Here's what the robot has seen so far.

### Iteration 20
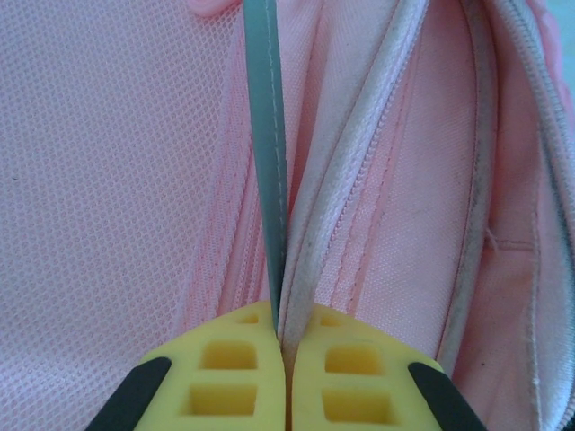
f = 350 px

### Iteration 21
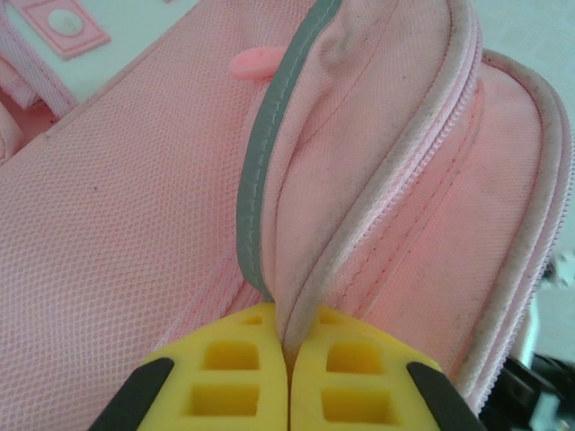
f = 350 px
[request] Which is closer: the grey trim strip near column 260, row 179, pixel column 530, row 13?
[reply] The grey trim strip near column 260, row 179
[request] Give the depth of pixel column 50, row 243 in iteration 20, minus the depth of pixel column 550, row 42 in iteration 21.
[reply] -34.7 cm
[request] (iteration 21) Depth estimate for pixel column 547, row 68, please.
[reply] 46.4 cm
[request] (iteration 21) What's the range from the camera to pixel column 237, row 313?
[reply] 8.3 cm
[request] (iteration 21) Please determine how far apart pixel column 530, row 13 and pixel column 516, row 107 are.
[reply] 46.6 cm
